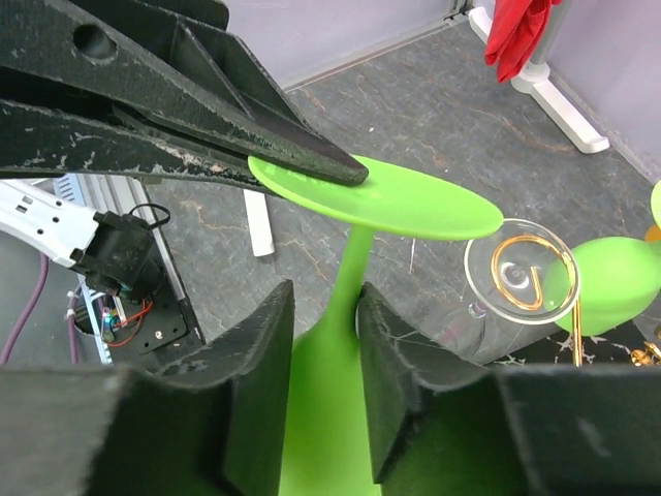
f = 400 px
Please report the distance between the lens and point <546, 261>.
about 10.0 in

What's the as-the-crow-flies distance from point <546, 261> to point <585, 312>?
about 5.9 in

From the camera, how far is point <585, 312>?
about 14.2 in

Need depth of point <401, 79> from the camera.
about 28.6 in

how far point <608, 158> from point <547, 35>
about 8.6 in

